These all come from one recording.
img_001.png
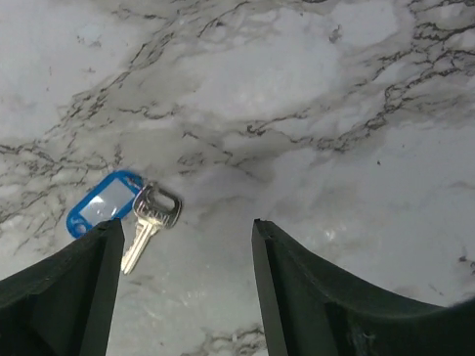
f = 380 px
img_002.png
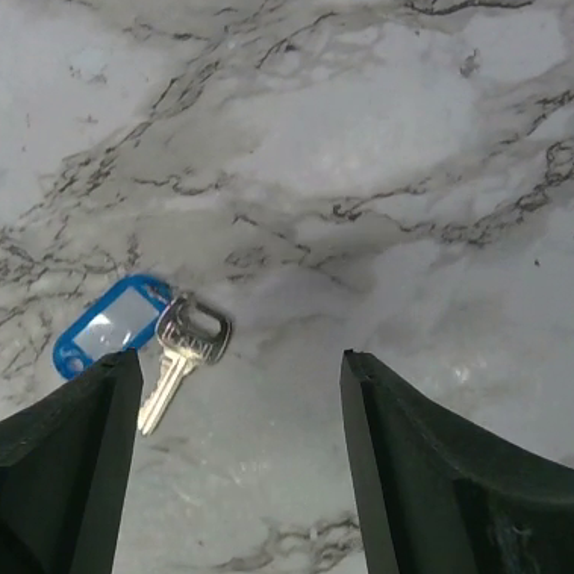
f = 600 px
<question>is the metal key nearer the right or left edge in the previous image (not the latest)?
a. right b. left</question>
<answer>b</answer>
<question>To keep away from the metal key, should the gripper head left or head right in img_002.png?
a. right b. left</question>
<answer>a</answer>
